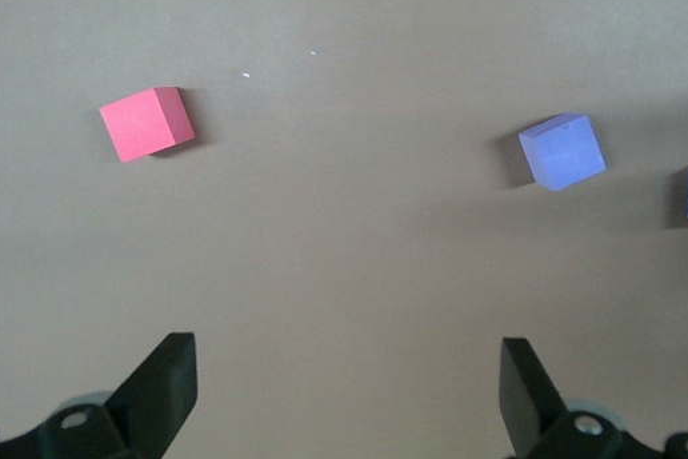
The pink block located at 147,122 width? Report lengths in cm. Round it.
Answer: about 8 cm
